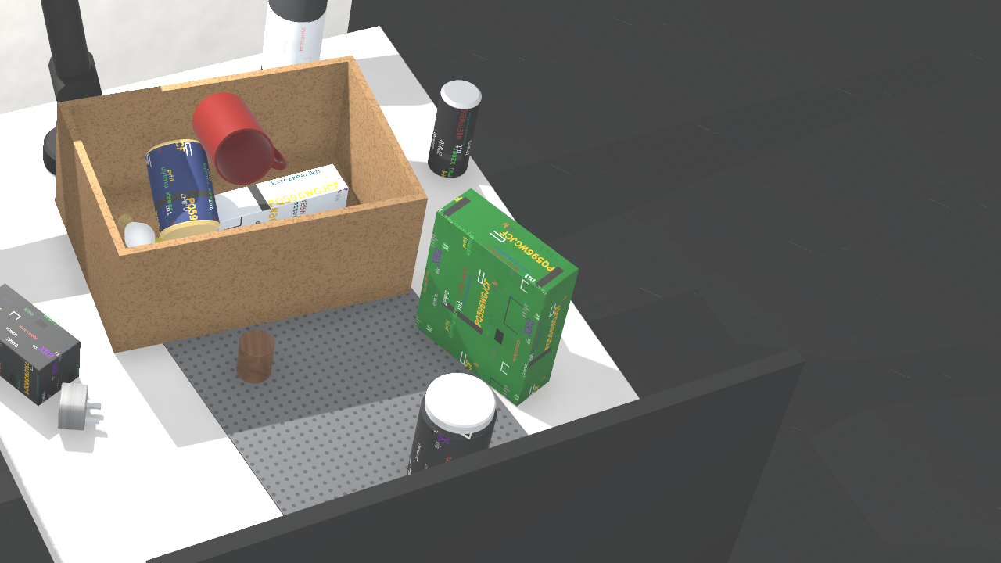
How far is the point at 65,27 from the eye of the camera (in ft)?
9.070

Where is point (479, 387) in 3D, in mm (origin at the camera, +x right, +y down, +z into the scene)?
(-23, 119, 2611)

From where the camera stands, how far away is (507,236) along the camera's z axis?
2701 mm

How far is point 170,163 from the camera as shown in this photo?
2.799 metres

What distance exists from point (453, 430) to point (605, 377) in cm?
33.8

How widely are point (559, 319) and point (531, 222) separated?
4.670 feet

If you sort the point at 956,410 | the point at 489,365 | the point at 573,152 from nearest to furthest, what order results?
the point at 489,365 < the point at 956,410 < the point at 573,152

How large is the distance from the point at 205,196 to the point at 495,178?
1.454 metres

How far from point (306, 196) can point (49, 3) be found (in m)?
0.408

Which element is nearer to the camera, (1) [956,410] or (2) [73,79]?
(2) [73,79]

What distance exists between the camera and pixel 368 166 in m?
2.919

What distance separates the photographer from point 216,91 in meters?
2.863

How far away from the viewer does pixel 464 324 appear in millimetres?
2786

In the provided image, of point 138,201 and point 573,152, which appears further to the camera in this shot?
point 573,152

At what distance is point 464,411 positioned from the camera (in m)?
2.583

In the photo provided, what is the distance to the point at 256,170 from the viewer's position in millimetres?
2774

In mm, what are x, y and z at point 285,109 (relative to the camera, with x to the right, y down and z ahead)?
(-272, -218, 2934)
